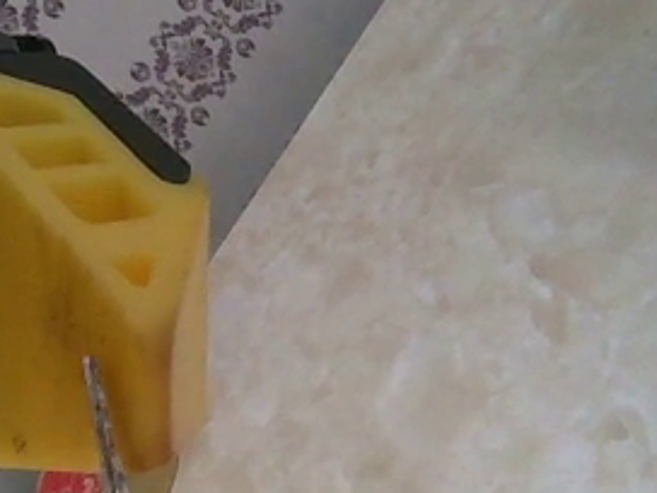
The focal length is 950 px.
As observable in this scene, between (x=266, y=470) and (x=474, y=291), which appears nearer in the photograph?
(x=474, y=291)

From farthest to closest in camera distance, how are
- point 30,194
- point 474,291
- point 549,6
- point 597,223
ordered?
1. point 549,6
2. point 474,291
3. point 597,223
4. point 30,194

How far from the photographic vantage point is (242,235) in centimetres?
65.3

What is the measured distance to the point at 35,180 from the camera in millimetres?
110

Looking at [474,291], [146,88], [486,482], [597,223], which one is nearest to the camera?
[486,482]

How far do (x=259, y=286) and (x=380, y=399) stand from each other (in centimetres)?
16.4

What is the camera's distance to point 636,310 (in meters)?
0.383

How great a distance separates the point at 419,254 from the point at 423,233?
0.013 metres

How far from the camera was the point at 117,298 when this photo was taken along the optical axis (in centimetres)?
9.5

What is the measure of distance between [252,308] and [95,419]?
0.494 m

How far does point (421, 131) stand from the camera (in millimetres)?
561

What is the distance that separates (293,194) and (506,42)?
162 mm

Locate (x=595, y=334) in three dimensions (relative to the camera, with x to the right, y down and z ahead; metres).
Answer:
(0.102, 0.035, 0.391)

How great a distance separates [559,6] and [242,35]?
0.845 feet

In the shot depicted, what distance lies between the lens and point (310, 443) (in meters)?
0.478

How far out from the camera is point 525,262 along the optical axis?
443 mm

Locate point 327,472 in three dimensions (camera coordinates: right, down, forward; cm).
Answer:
(-0.1, 10.8, 45.6)

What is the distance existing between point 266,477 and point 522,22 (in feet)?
0.912

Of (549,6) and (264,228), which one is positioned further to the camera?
(264,228)

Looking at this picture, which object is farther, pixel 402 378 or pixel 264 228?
pixel 264 228

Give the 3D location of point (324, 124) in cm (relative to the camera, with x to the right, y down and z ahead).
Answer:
(-0.4, -8.0, 65.4)

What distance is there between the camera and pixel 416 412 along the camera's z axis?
43.7 centimetres

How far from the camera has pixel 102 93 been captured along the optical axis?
136 mm
